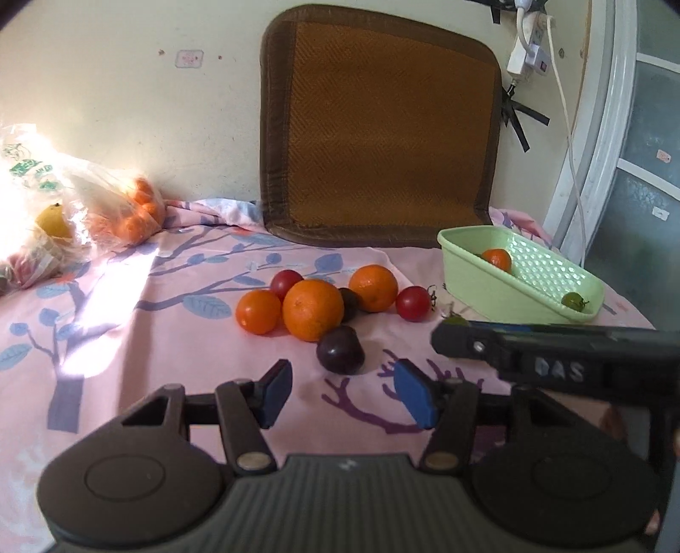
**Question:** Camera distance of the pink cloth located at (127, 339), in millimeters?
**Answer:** around 163 millimeters

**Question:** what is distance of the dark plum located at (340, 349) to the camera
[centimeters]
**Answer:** around 17.7 centimeters

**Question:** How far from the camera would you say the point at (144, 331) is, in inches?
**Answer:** around 7.0 inches

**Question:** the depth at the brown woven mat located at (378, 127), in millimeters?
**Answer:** around 388 millimeters

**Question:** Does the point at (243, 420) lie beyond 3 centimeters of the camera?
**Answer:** yes

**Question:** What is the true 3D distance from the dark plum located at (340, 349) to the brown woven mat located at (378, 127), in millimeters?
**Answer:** around 334 millimeters

